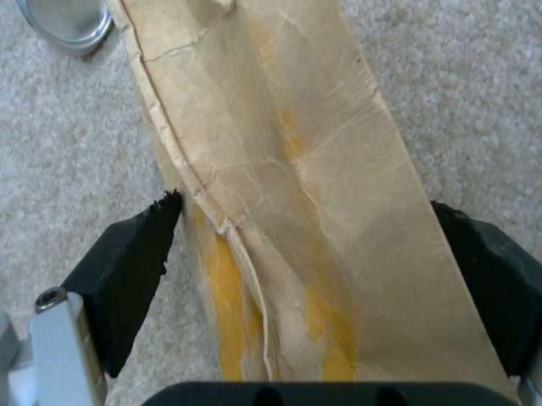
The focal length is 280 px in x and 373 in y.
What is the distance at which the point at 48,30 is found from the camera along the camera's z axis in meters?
0.180

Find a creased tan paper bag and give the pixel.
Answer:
[293, 186]
